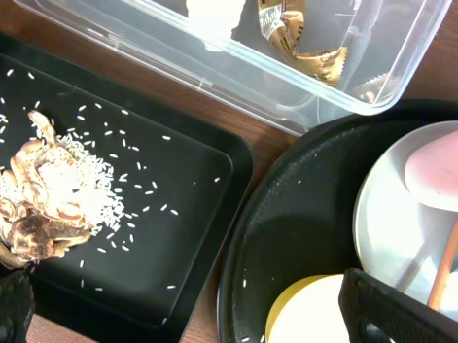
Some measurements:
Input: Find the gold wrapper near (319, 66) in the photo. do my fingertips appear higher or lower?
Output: Lower.
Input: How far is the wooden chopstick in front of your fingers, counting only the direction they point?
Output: Approx. 14.7 cm.
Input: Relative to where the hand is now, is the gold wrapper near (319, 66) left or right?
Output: Right.
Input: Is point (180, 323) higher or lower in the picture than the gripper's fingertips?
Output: Lower.
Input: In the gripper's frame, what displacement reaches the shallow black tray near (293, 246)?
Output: Right 9.4 cm / down 11.0 cm / forward 15.7 cm.
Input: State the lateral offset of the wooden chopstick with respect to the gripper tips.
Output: Right 23.2 cm.
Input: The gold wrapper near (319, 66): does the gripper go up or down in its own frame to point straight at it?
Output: Up.
